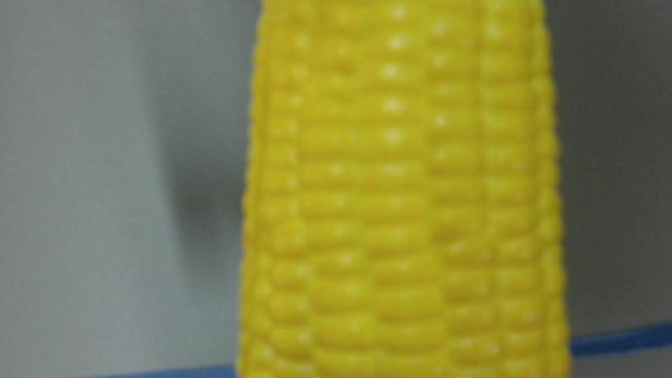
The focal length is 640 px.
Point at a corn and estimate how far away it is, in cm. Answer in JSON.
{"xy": [404, 357], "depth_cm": 9.6}
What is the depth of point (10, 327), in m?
0.234
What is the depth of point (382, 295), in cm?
9.6
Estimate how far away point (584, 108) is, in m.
0.211
